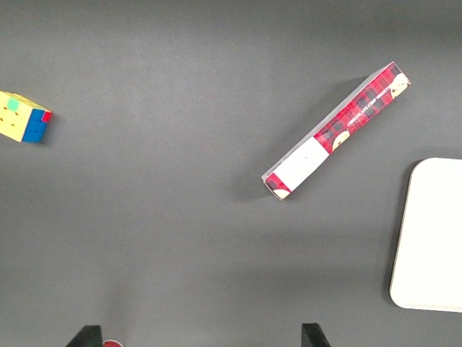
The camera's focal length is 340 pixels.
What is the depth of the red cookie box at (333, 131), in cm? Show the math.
Real span: about 23.5 cm
Endpoints: (269, 190), (401, 70)
Apparent span = sqrt((401 - 269)^2 + (190 - 70)^2) = 178 px
Distance = focal length * real span / apparent span = 340 * 23.5 / 178 = 44.9 cm
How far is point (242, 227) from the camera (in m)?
0.58
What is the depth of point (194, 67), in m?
0.53
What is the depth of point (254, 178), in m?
0.57
